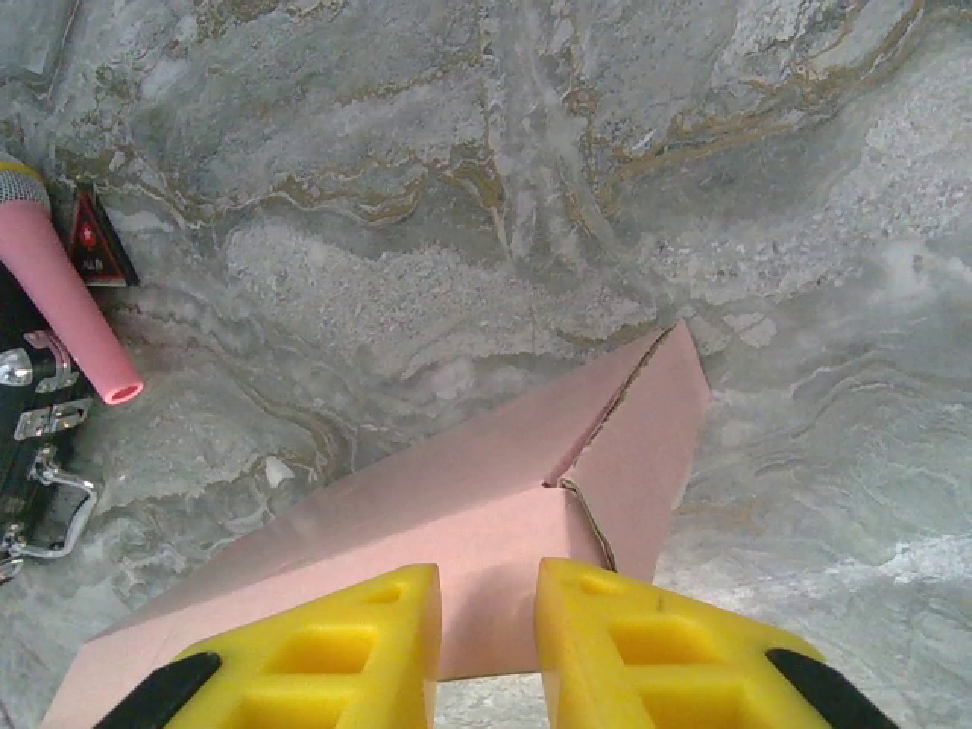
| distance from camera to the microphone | 13.6 inches |
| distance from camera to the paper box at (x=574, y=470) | 4.9 inches |
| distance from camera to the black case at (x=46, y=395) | 13.9 inches |
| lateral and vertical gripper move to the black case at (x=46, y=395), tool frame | 10.4 inches to the left, 3.7 inches down |
